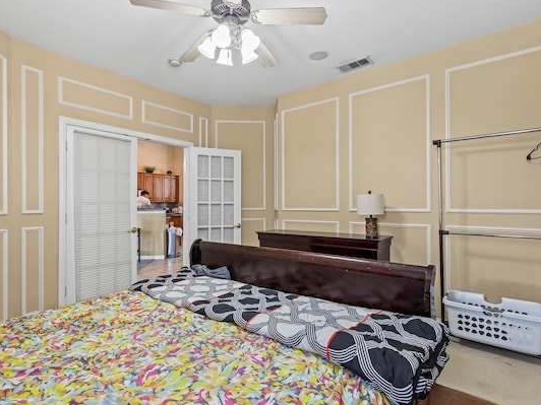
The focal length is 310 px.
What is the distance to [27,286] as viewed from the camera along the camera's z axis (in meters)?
2.85

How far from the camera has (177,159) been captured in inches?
339

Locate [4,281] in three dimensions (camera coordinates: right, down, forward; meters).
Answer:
(-2.32, 0.69, 2.65)

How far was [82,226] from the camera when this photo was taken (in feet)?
10.7

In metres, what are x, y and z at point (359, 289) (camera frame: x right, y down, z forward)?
(0.52, 0.52, 1.88)

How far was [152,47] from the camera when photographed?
9.86 feet

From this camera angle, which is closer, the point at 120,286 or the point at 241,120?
the point at 120,286

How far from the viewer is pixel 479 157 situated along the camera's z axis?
116 inches

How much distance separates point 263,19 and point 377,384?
2146mm

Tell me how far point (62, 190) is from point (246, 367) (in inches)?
114

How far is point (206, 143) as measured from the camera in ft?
15.2

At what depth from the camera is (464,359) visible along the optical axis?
2466 mm

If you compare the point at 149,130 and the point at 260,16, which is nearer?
the point at 260,16

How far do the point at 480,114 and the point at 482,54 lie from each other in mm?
548

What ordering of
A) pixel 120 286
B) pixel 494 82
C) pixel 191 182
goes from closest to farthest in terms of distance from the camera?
pixel 494 82
pixel 120 286
pixel 191 182

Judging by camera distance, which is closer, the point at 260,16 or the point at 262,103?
the point at 260,16

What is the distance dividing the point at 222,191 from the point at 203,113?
1.20 meters

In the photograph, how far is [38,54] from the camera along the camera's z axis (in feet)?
9.60

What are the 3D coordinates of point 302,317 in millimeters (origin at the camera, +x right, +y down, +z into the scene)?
(154, 561, 1541)

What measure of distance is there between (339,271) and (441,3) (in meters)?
2.22

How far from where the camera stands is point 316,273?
6.75ft

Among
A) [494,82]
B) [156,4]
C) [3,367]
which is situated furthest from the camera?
[494,82]

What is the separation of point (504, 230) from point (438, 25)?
1.88 meters
